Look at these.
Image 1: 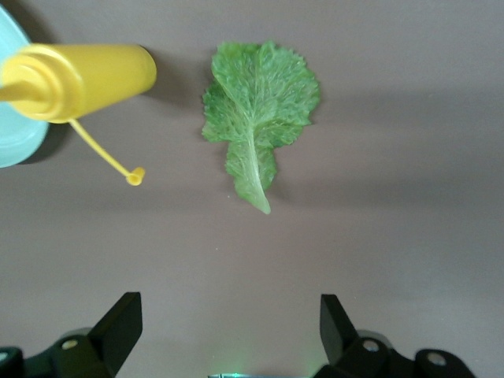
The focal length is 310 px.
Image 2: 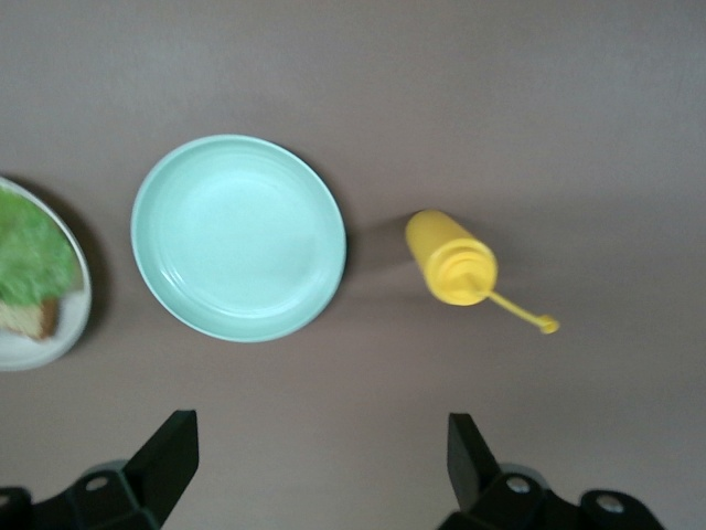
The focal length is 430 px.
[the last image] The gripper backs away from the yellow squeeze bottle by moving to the left.
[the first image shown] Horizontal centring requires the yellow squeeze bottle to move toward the right.
